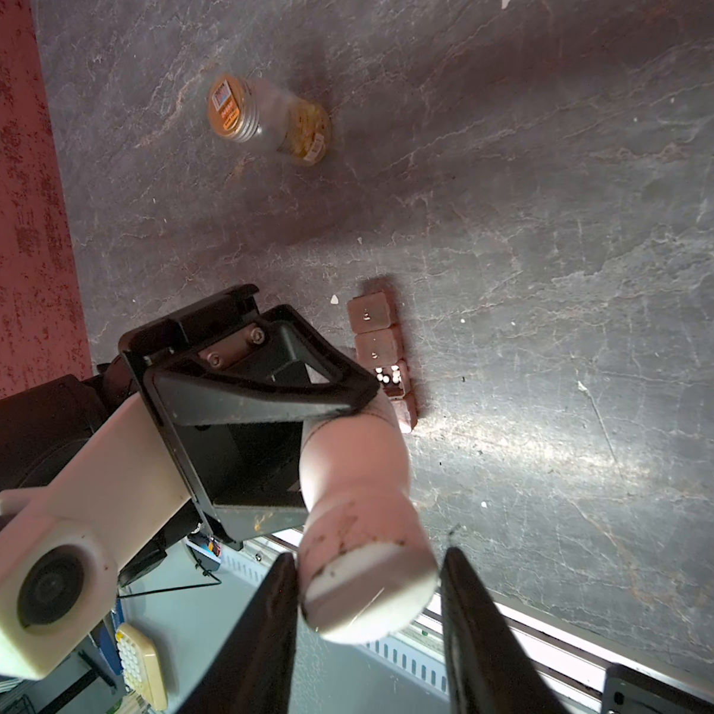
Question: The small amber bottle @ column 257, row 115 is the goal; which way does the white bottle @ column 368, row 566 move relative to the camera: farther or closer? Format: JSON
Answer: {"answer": "farther"}

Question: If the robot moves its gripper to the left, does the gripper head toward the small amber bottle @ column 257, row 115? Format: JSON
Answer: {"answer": true}

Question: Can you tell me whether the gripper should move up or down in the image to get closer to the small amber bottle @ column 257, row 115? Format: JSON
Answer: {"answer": "up"}

